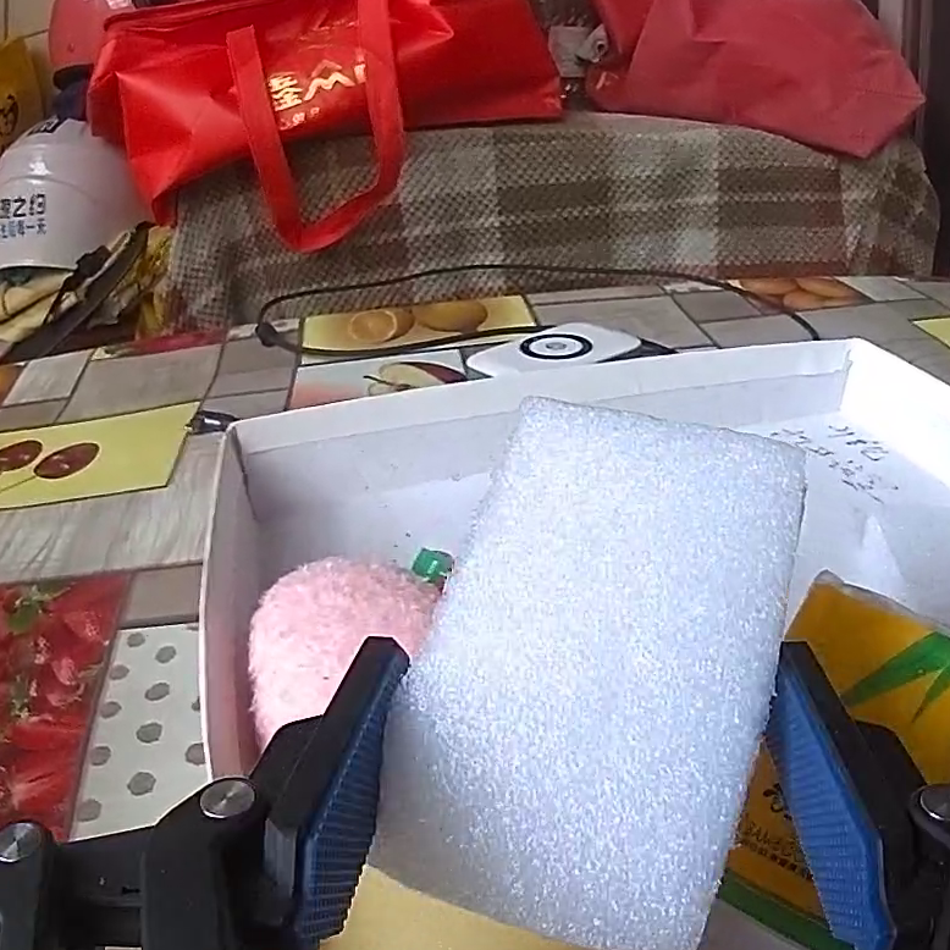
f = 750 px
Ignore everything else; how wide is the foam block at x=583, y=705?
Maybe 5.0 centimeters.
Okay, the foam block at x=583, y=705 versus the white box at x=373, y=479: which one's closer to the camera?
Looks like the foam block.
Between the foam block at x=583, y=705 and the pink puff at x=311, y=623, how far is it?
Straight line: 9.3 centimeters.
Estimate the camera's range to the pink puff.
Roughly 16.7 centimeters.
